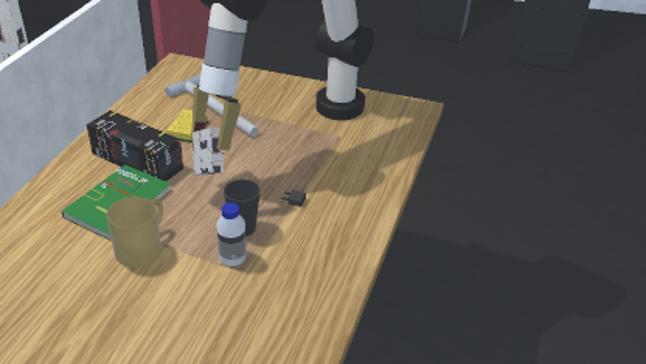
Which one is deeper in the image, the box @ (135, 145) or the bottle @ (232, 235)?
Answer:
The box is more distant.
Which one is deeper in the image, the book @ (107, 193) or point (573, 288)?
Answer:
Point (573, 288) is more distant.
Which one is deeper in the image, the mug @ (140, 238) or point (117, 139)?
Answer:
Point (117, 139) is more distant.
If you measured straight from the box @ (135, 145) to the mug @ (140, 238) with a ruler, what would you get?
Answer:
Just about 0.3 m.
How far does point (114, 190) lie from the point of view of this shot?
Answer:
Roughly 1.3 m.
Which is closer to the camera if you compare point (216, 61) and point (97, 142)?
Answer:
Point (216, 61) is the nearer one.
